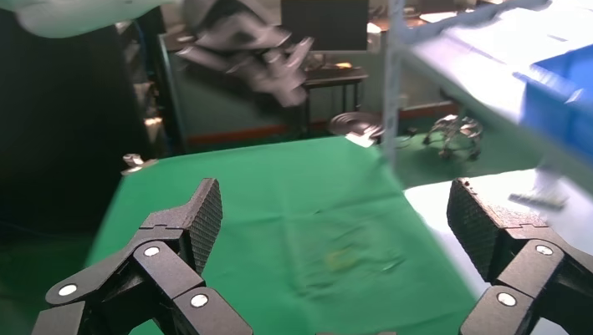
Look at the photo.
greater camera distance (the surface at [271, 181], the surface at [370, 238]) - The surface at [271, 181].
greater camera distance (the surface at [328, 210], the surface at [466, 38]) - The surface at [328, 210].
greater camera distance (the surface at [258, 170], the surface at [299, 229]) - The surface at [258, 170].
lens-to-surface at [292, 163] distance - 37.0 in.
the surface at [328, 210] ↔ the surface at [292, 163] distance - 8.4 in.
